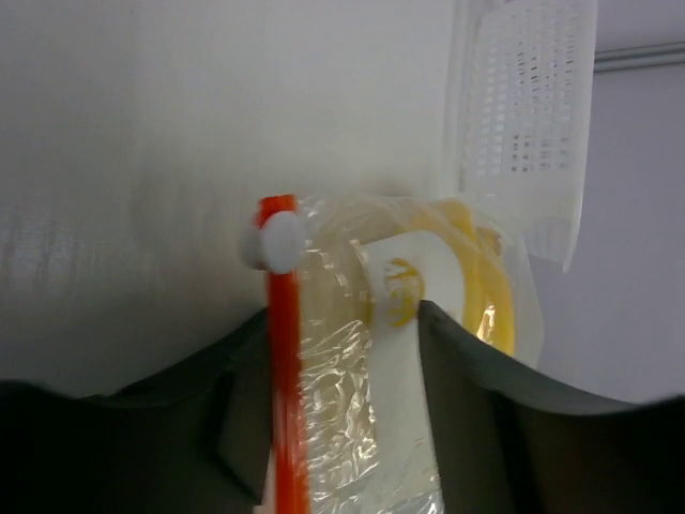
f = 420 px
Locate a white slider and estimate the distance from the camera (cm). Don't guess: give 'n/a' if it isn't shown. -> column 274, row 241, 10.8 cm
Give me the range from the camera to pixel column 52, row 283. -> approx. 8.2 cm
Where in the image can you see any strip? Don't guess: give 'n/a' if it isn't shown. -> column 284, row 374
